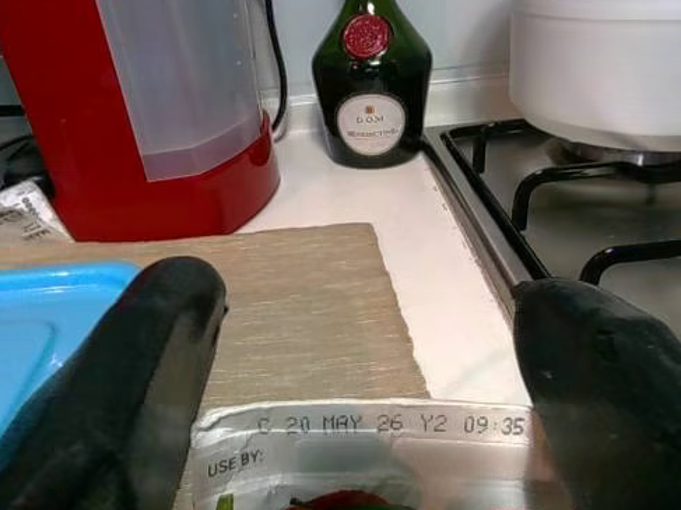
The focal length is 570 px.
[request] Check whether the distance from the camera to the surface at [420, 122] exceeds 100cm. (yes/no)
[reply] No.
